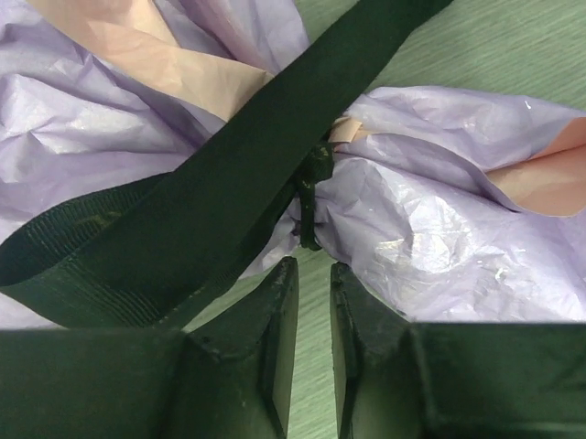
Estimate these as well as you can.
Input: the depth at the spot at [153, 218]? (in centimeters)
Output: 10.8cm
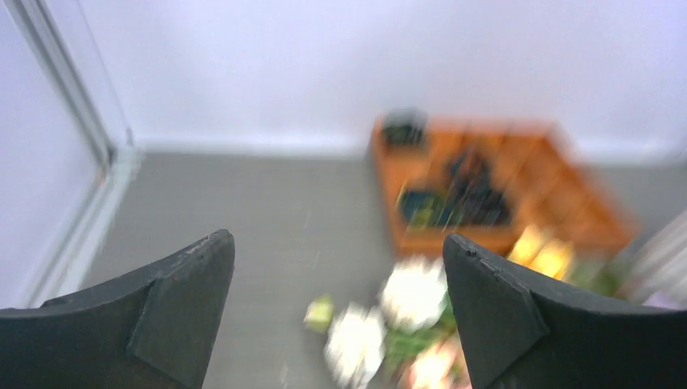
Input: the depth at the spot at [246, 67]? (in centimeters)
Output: 53.7cm
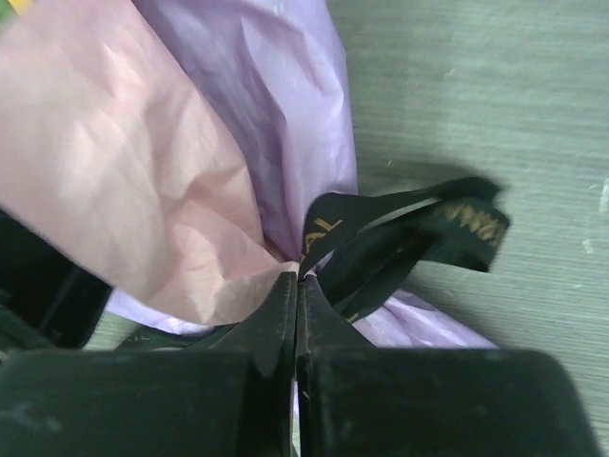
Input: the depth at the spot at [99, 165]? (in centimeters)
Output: 10.7cm
